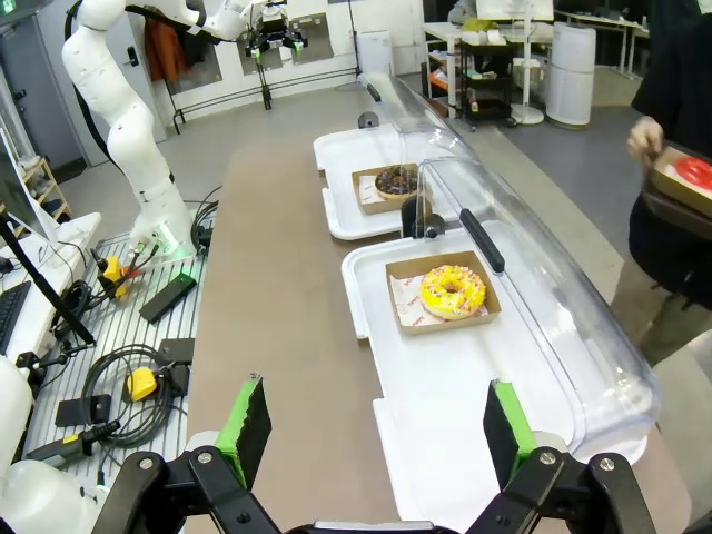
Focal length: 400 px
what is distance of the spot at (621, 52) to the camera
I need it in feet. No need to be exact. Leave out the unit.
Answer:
13
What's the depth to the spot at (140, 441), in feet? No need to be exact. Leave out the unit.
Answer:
2
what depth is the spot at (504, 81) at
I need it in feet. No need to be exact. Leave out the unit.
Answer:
9
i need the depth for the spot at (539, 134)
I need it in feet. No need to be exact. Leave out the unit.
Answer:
9
